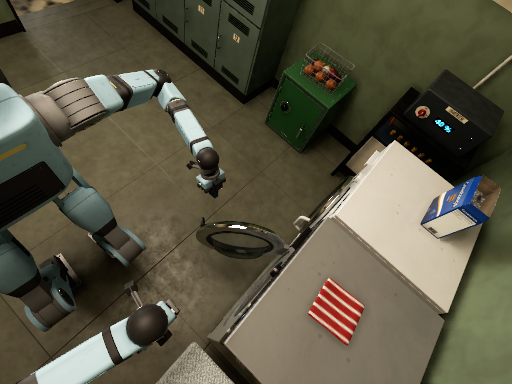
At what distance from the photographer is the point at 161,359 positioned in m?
1.460

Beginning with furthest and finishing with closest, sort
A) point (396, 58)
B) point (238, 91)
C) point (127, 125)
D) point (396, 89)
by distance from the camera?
point (238, 91) > point (127, 125) > point (396, 89) > point (396, 58)

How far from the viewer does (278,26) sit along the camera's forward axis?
6.316 feet

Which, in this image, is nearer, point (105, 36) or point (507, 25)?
point (507, 25)

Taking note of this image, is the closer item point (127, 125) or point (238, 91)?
point (127, 125)

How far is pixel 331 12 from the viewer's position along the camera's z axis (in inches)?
72.43

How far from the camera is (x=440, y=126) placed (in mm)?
1510

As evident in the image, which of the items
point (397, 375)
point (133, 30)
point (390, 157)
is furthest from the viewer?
point (133, 30)

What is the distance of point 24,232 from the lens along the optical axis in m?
1.580

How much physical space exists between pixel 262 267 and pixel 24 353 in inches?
51.58

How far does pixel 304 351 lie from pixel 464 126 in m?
1.398

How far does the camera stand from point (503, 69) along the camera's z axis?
1.447 meters

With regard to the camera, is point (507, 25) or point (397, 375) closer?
point (397, 375)

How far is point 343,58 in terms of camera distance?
186.4 centimetres

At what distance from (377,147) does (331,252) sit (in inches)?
46.29

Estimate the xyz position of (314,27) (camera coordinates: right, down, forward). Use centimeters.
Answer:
(42.6, -119.9, 197.9)

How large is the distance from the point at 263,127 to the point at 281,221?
0.860m

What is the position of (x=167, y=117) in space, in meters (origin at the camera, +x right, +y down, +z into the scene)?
(-0.705, -0.594, 2.164)

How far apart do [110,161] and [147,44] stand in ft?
4.161

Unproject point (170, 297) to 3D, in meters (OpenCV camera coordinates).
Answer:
(-0.504, 0.622, 1.602)

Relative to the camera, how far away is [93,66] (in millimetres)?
2222

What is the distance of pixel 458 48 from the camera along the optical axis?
1.516 m

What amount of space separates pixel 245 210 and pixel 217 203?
20.7 cm
